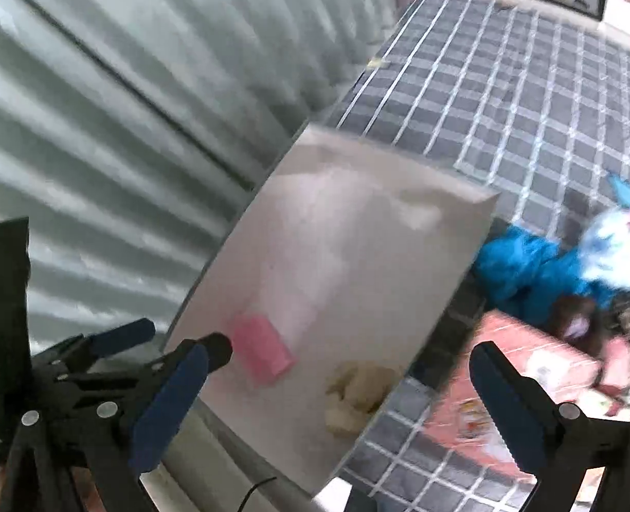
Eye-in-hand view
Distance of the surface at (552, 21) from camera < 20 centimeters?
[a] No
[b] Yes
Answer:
a
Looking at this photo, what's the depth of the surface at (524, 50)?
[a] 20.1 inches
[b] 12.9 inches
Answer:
b
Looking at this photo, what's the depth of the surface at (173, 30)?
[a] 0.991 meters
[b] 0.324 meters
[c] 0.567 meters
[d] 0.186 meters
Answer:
c
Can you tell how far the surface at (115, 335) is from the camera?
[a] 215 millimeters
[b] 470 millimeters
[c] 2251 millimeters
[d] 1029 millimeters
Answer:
a
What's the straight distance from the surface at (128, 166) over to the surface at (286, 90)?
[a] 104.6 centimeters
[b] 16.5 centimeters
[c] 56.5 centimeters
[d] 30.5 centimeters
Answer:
c
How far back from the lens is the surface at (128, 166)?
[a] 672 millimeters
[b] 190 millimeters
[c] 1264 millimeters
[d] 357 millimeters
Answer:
a
